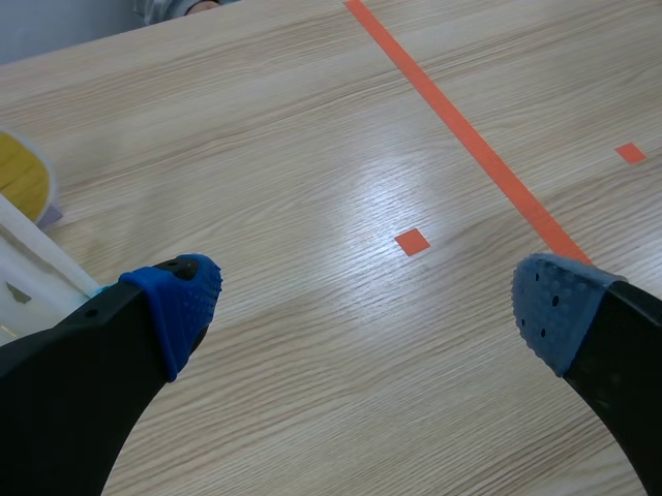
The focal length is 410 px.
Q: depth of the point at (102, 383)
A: 0.076 m
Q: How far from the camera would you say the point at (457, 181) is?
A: 0.340 m
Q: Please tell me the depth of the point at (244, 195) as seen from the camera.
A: 0.340 m
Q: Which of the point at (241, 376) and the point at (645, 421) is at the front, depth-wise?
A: the point at (645, 421)
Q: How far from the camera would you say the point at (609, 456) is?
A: 0.236 m
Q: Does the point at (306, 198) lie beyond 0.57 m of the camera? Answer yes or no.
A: no
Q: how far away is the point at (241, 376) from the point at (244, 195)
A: 0.150 m
